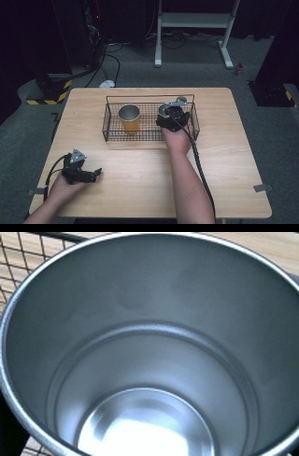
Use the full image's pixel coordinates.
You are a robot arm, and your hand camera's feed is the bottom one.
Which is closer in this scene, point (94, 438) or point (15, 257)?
point (94, 438)

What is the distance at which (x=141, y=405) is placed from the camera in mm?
126

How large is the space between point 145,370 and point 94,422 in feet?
0.094

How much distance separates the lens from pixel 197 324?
0.102 meters

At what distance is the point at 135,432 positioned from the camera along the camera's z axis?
0.117 m

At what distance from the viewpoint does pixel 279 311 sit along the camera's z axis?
0.083 m

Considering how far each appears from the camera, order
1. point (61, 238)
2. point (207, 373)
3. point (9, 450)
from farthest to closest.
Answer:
point (61, 238)
point (207, 373)
point (9, 450)

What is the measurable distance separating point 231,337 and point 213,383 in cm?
2.0

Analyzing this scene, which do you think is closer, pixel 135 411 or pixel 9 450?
pixel 9 450

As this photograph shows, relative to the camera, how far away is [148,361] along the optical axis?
119 millimetres

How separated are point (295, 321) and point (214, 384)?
0.129ft

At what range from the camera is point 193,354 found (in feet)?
0.364

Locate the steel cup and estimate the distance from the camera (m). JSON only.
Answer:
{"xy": [164, 326], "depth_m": 0.108}

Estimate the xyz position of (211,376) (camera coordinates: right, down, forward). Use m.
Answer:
(0.022, 0.011, 0.110)

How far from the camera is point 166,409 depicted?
0.125 meters

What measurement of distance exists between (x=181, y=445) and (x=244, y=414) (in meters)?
0.028

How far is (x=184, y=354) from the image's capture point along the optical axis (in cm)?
11.3

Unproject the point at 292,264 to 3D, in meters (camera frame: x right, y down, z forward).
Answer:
(0.121, -0.068, 0.274)
